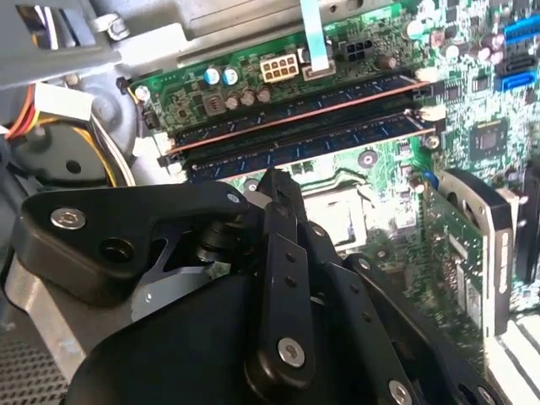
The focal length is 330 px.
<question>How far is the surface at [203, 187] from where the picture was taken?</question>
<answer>10.6cm.</answer>
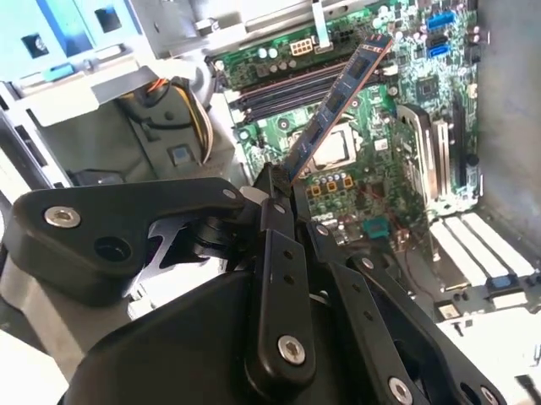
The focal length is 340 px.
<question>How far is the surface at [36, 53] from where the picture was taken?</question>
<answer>17.9cm.</answer>
